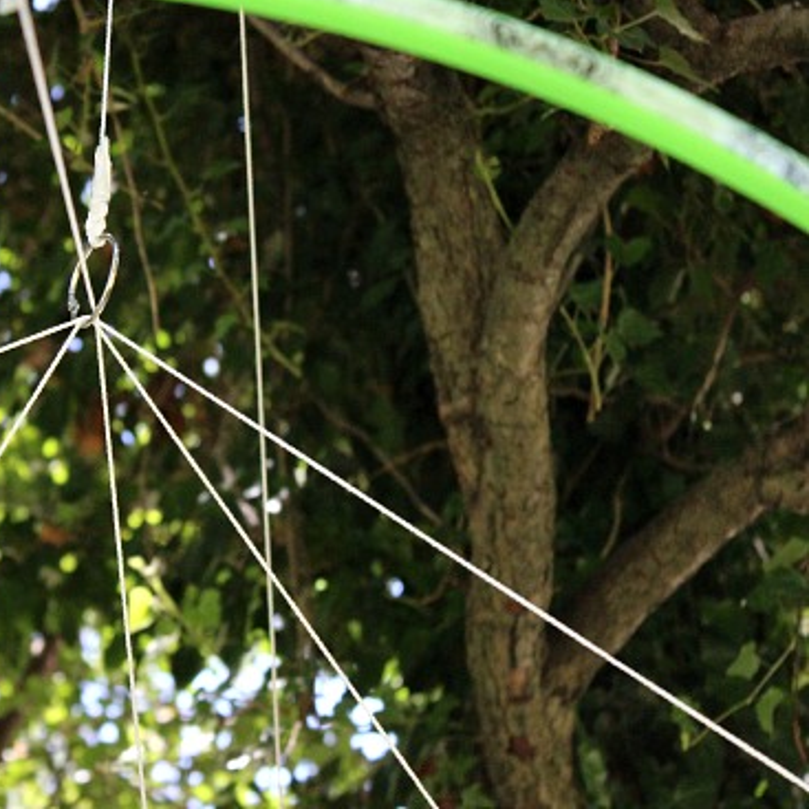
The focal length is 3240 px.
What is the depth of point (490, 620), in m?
3.540
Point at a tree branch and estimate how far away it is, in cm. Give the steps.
Position in the image: (444, 230)
Edge pixels: (422, 62), (475, 486)
Apparent size = sqrt((475 - 422)^2 + (486 - 62)^2) = 427 px
Real size: about 45.0 cm
Distance from the camera = focal length * real size / apparent size = 3240 * 45.0 / 427 = 341.5 cm
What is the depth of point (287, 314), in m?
3.919
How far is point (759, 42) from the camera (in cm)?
320.3
